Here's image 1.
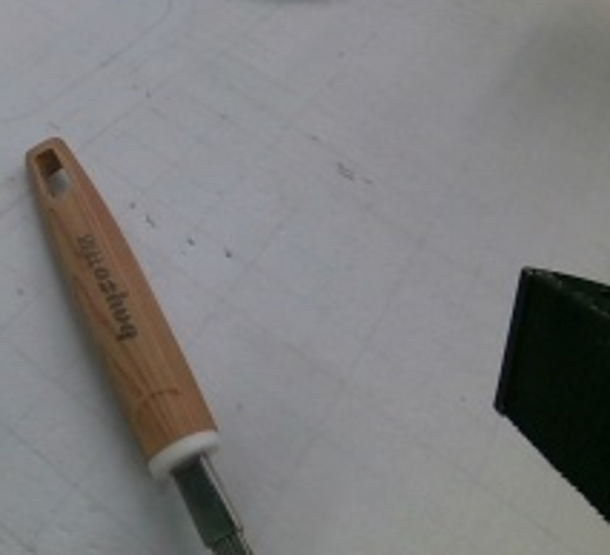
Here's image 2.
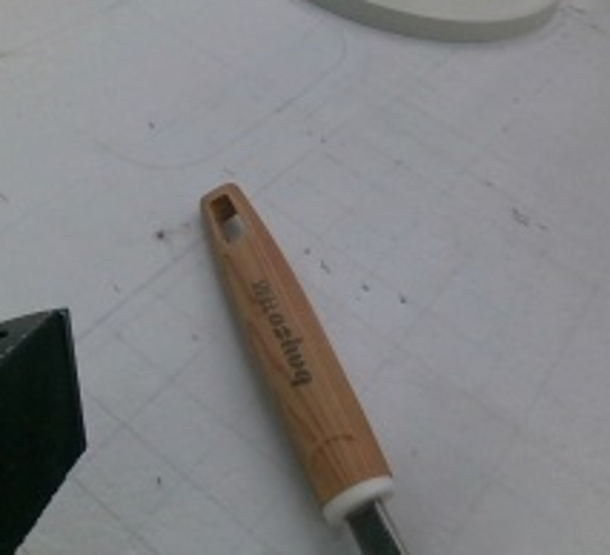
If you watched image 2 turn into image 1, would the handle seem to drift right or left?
left

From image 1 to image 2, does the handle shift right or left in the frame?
right

